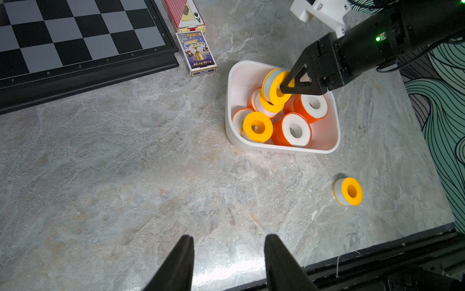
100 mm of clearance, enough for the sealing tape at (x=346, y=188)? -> yes
